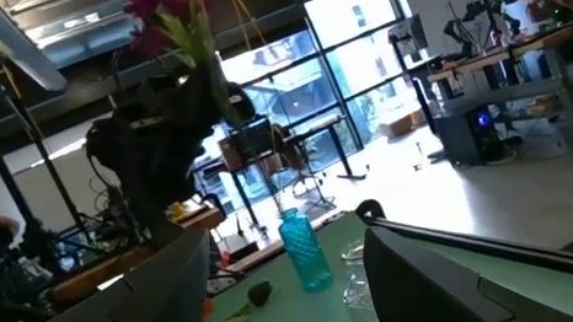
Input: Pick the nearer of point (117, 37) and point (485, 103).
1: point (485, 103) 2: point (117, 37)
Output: 1
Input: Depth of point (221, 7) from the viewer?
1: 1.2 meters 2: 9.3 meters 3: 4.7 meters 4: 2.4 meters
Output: 3
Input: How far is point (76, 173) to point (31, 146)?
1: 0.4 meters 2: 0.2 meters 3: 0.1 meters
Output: 1
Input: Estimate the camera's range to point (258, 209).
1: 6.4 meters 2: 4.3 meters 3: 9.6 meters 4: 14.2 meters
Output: 2
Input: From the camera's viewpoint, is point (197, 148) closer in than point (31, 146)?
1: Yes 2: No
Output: 1
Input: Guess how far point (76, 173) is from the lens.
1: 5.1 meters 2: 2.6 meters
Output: 2
